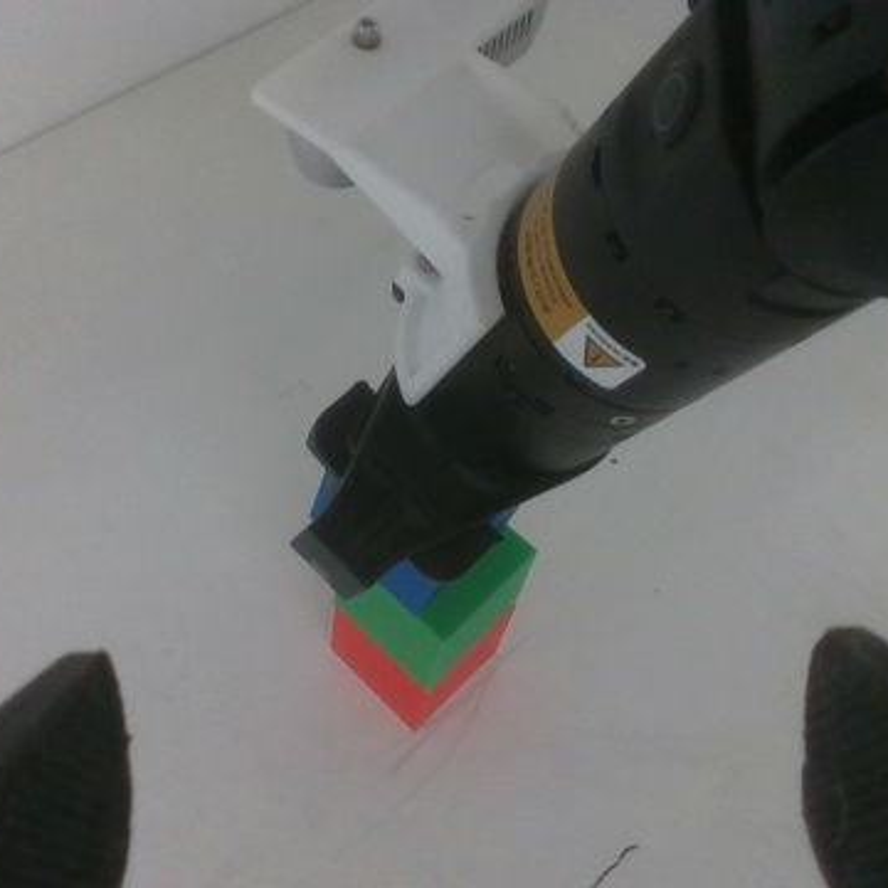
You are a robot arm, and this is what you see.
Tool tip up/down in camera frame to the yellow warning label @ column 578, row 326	Up.
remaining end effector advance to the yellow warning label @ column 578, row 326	10.6 cm.
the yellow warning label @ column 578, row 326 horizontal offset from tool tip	2.3 cm to the right.
